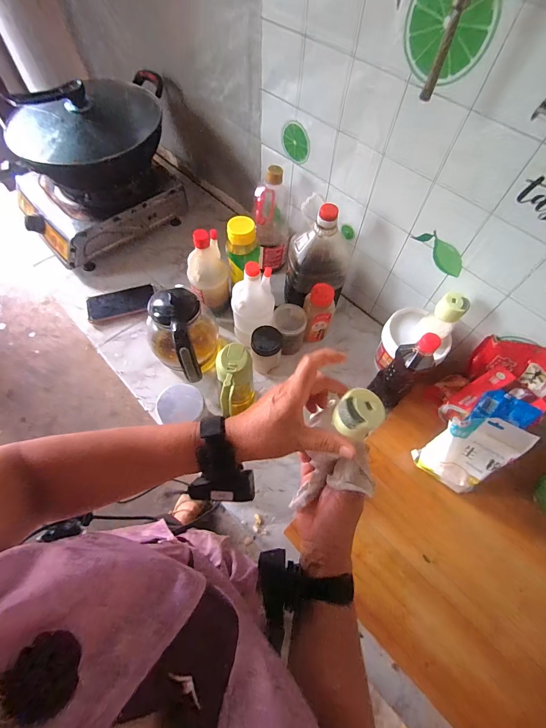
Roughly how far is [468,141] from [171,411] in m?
0.624

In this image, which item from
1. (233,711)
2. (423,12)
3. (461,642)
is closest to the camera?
(233,711)

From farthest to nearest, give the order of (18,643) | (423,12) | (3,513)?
(423,12), (3,513), (18,643)

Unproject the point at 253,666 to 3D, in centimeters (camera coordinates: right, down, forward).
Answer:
(-1.3, 20.8, 22.3)

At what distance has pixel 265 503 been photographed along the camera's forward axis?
0.614m

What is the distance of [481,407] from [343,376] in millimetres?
276

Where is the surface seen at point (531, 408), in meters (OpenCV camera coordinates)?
(0.471, 0.080, 0.592)

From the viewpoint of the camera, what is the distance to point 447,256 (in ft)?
1.941

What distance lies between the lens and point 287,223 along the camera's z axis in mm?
826

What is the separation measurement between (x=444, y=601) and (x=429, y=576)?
39 millimetres

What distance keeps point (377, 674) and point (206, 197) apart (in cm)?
122.2

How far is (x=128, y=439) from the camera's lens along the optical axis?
0.309 metres

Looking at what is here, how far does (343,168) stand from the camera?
638 mm

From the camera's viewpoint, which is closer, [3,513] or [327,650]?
[3,513]

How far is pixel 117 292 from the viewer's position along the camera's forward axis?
81.9 centimetres

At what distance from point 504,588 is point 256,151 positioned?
1.010 m

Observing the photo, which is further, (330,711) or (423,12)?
(423,12)

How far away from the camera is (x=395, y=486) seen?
0.627 m

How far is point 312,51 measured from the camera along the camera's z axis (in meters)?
0.545

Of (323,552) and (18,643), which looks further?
(323,552)

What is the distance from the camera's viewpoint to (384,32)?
1.499ft

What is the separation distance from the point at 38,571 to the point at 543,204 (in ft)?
2.153

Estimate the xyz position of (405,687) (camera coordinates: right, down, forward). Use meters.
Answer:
(0.203, 0.496, 0.498)
